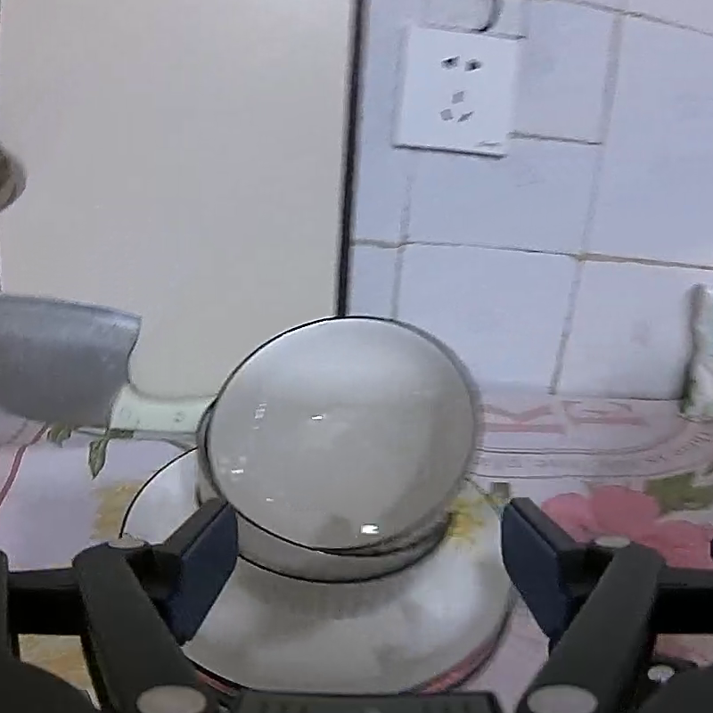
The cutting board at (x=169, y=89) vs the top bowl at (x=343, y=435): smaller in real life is the top bowl.
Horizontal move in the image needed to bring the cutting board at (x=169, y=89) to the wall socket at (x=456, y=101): right.
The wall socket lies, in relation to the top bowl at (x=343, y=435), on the right side of it in the image.
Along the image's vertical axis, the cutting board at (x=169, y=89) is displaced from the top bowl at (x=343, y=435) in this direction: up.
